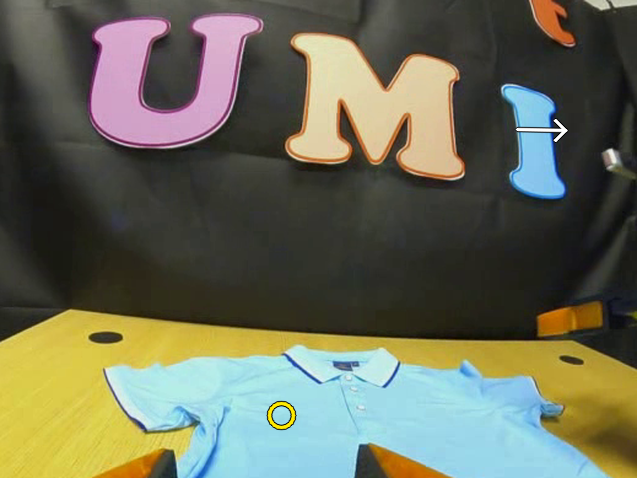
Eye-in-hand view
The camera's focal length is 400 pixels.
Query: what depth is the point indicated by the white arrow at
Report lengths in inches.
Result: 29.0 in
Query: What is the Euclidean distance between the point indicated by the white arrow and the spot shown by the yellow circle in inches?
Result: 34.2 in
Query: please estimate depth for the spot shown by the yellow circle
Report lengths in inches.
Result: 13.3 in
